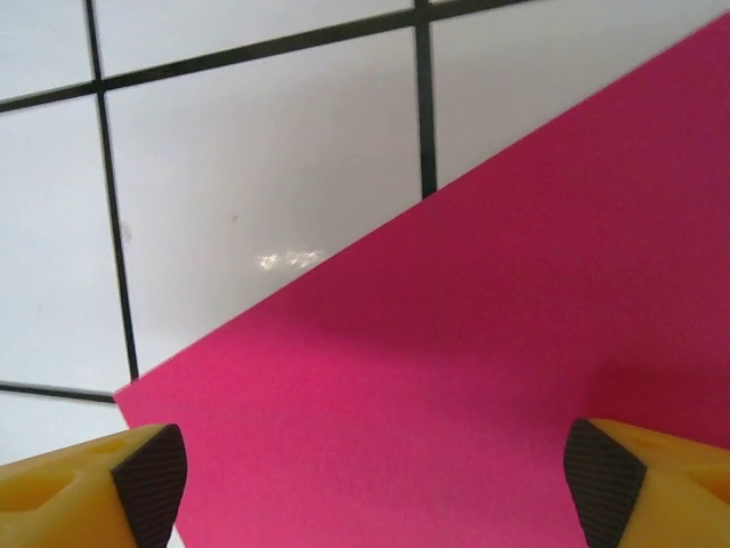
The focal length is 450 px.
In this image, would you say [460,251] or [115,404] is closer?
[460,251]

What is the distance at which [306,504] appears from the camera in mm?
131

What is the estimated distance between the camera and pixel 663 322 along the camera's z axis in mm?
93

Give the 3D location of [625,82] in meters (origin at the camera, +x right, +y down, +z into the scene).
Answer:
(0.052, -0.039, 0.090)

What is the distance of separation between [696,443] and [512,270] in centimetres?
4.6

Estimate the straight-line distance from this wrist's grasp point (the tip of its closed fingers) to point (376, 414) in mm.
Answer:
26

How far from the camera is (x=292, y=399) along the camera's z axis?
0.127m

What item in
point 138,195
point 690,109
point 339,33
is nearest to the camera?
point 690,109

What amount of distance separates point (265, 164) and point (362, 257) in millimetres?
36

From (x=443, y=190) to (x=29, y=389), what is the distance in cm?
16.9

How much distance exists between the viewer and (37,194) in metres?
0.151

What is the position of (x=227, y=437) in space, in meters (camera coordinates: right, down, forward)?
(-0.042, 0.049, 0.137)

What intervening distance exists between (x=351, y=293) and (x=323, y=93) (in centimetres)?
5.1

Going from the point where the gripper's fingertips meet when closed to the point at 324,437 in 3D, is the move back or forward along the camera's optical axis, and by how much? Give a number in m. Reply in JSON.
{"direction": "forward", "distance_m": 0.032}

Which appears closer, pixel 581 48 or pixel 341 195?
pixel 581 48

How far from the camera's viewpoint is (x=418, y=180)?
4.21 inches

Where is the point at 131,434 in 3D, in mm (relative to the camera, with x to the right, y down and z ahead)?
(-44, 29, 84)

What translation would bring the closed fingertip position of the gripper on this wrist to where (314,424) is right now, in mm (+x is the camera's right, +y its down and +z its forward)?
(-16, 6, 33)

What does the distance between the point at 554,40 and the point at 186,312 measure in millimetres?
119

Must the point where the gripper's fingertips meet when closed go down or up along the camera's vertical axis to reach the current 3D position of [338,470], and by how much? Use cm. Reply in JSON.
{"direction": "down", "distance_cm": 1.9}

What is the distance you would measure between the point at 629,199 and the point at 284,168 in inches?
3.19

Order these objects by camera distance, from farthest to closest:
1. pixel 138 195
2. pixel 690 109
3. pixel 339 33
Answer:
1. pixel 138 195
2. pixel 339 33
3. pixel 690 109

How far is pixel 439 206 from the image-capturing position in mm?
106

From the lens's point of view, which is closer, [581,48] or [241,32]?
[581,48]

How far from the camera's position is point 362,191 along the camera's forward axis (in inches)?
4.41

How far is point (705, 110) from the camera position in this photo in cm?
8.6

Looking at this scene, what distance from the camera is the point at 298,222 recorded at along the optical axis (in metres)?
0.119
